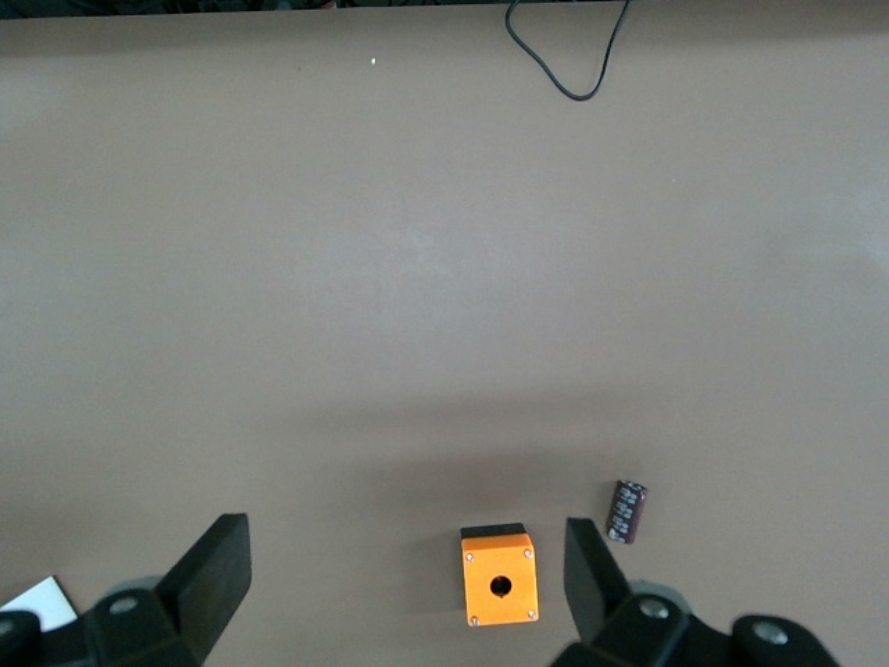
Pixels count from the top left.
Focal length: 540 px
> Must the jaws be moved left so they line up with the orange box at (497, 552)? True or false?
False.
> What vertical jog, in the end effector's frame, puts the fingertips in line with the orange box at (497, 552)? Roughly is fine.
20cm down.
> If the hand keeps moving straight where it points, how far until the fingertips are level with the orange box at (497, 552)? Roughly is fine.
About 36cm.
